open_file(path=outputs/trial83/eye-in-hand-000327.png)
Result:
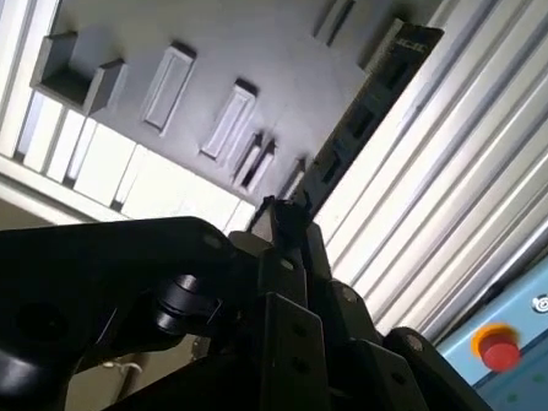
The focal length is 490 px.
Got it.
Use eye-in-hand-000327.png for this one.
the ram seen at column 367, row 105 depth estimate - 0.149 metres
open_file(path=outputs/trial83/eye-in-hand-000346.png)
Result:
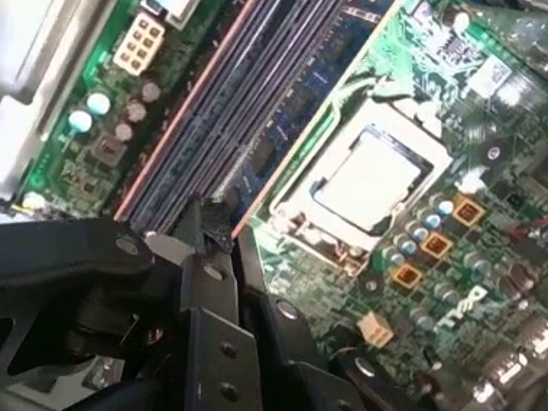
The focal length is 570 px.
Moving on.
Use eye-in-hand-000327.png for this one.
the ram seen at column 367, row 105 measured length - 0.063 metres
